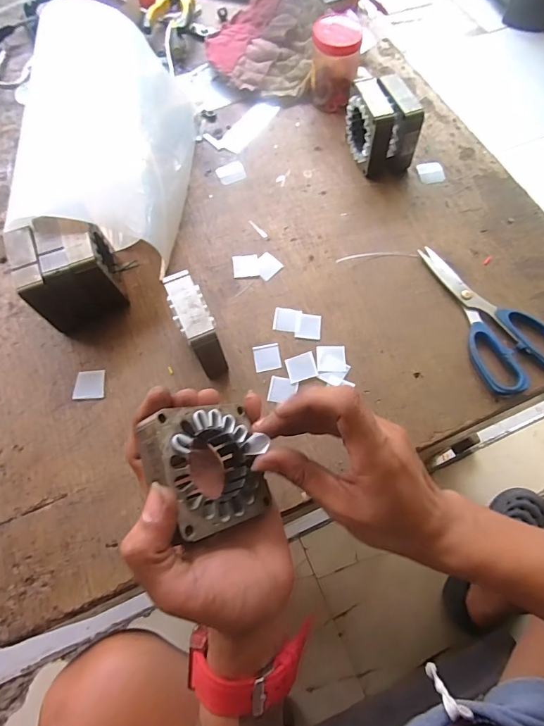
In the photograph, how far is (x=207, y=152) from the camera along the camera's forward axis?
52.0cm

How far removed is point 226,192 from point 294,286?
6.10 inches

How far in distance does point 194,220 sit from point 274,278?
0.12m

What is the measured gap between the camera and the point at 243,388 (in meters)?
0.39

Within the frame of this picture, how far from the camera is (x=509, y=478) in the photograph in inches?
31.69

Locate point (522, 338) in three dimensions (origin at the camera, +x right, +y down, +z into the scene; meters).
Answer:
(0.244, -0.024, 0.380)

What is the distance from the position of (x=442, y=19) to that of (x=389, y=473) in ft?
8.01

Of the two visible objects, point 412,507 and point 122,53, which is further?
point 122,53

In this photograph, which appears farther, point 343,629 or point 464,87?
point 464,87

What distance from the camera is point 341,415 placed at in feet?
0.74

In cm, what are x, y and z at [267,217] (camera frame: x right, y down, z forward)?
(-0.3, -16.8, 47.6)

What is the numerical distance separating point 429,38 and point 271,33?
173.6 cm

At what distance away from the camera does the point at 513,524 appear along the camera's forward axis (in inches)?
10.85

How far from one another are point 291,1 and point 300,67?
102mm

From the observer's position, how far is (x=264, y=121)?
54.1 cm

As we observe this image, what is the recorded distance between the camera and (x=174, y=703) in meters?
0.31

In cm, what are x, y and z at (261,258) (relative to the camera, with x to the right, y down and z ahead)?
(-1.0, -11.5, 45.1)

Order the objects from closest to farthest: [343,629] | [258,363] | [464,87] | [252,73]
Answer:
[258,363]
[252,73]
[343,629]
[464,87]

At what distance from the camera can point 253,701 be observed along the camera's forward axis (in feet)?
0.78

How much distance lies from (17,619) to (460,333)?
0.45 meters

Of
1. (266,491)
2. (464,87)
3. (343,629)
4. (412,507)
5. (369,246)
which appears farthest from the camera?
(464,87)

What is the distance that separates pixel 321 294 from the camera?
429 millimetres

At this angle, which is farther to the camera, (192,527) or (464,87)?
(464,87)
